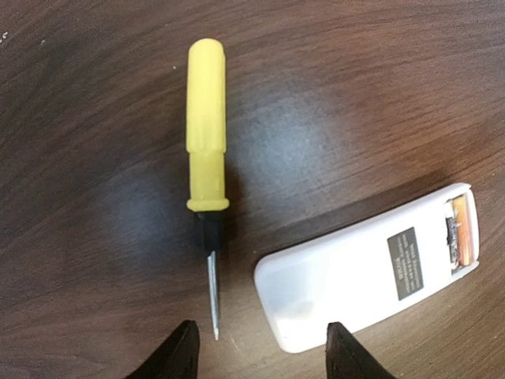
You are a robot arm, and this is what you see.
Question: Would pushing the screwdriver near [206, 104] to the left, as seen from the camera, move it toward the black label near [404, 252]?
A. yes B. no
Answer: B

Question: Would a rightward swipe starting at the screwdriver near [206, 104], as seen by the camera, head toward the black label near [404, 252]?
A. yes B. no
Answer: A

